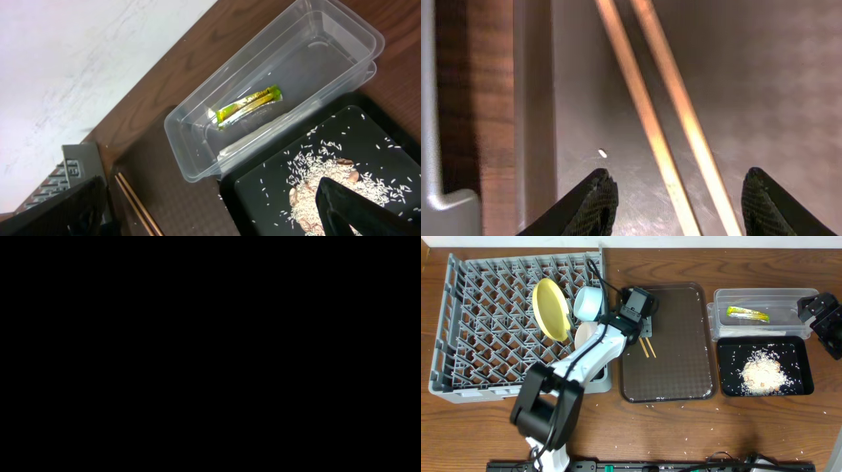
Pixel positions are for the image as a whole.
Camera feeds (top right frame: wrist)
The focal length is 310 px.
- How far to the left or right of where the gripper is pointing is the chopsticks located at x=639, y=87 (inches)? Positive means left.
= 0.7
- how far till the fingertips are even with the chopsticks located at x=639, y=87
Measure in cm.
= 7.5
